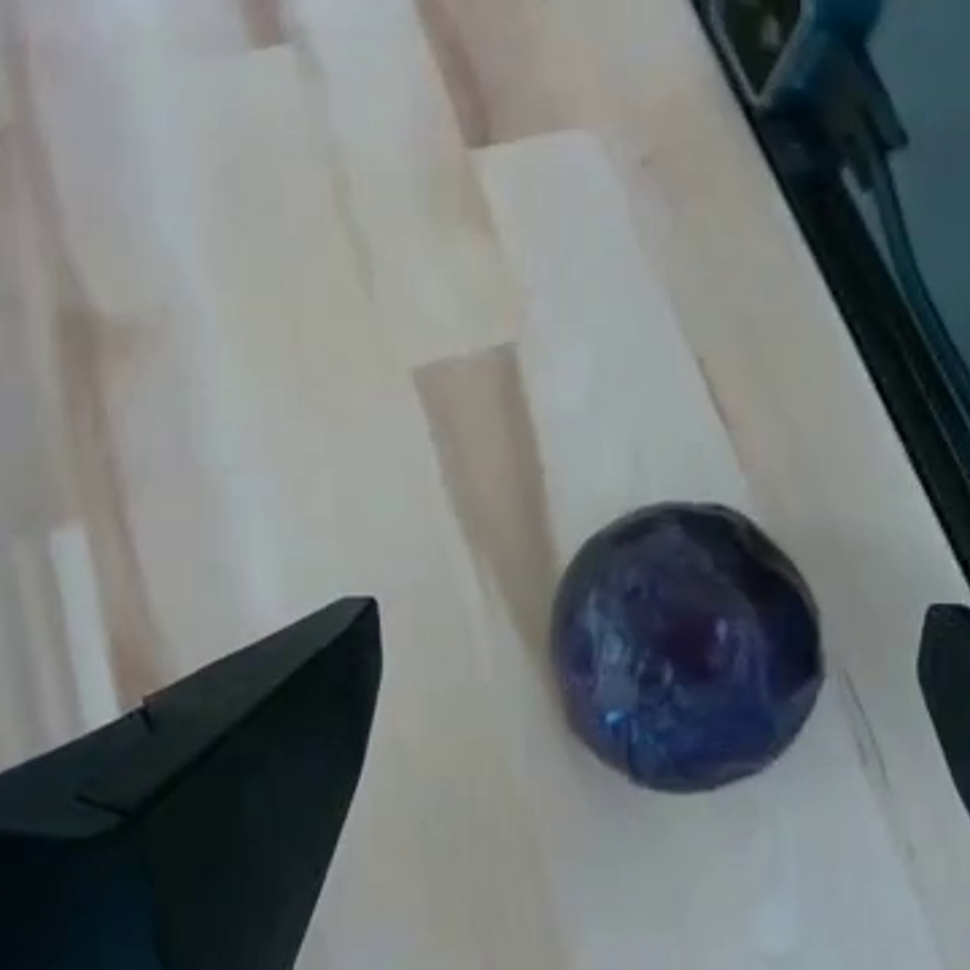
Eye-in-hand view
Q1. What's the horizontal offset of the dark purple cabbage seen at column 683, row 634 from the tool tip in this view? [cm]
A1. 0.9 centimeters to the right or so.

Q2. how far is the dark purple cabbage seen at column 683, row 634 in front of gripper along the direction its pointing
[cm]
A2. I'd say 6.3 centimeters.

